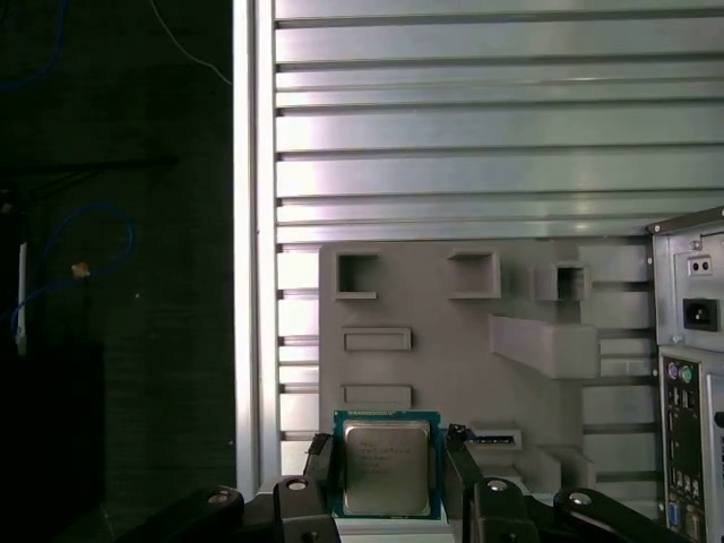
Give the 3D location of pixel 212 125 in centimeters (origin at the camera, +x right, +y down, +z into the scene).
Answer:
(-41.9, -43.2, 126.2)

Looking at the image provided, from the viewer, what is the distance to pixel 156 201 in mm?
1258

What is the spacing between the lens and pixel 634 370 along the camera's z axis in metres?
0.377

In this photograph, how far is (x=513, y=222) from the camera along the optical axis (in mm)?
385

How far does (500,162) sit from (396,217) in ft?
0.336

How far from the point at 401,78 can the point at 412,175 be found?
8.8 centimetres

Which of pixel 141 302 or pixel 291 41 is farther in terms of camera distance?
pixel 141 302

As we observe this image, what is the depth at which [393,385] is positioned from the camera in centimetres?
37.0

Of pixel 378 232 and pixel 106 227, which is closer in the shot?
pixel 378 232

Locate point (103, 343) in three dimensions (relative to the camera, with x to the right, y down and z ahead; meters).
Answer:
(-0.718, 0.183, 1.243)

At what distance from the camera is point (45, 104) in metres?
1.286

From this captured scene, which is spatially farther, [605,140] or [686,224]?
[605,140]

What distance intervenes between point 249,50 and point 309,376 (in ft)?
0.952

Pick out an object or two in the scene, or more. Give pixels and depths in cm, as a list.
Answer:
- cpu (387,466): 14.8 cm

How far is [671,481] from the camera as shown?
356mm

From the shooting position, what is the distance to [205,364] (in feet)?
4.050

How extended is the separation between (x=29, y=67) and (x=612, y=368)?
1648mm

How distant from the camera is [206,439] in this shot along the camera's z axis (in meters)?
1.226
